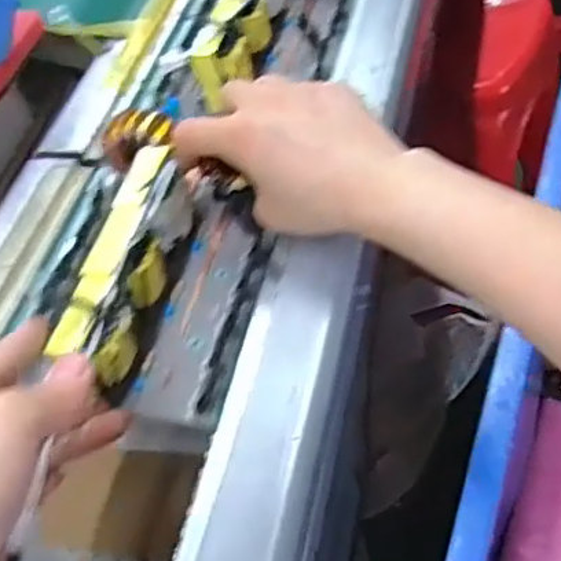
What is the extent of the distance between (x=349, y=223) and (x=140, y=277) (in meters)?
0.11

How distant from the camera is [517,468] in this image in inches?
21.22

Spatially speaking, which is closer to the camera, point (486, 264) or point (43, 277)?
point (486, 264)

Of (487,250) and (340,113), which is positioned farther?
(340,113)

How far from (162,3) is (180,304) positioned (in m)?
0.29

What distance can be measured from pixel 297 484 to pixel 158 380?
0.10 m

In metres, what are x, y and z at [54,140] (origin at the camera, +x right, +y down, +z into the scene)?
(-0.153, -0.094, 0.522)

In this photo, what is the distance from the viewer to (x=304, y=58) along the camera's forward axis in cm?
54.3

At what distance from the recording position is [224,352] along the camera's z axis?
396 millimetres

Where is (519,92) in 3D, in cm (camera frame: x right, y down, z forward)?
(31.1, -24.5, 99.4)

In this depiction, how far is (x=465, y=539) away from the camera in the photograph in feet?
1.21

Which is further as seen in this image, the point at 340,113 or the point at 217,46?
the point at 217,46

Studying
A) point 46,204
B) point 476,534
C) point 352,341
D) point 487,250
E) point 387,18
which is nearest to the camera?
point 487,250

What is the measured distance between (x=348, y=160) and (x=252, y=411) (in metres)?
0.13

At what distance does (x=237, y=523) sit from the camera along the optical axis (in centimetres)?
33.1

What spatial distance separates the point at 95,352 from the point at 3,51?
29.3cm

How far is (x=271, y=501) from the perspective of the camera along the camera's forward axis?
13.23 inches

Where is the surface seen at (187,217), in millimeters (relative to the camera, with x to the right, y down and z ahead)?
(-53, -36, 441)

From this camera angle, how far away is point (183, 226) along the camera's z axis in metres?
0.44

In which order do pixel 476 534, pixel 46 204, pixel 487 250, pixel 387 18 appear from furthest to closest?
pixel 387 18, pixel 46 204, pixel 476 534, pixel 487 250

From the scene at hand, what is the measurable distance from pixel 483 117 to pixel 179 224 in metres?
0.68

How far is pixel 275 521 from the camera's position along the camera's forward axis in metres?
0.33

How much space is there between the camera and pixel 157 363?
40.1 centimetres
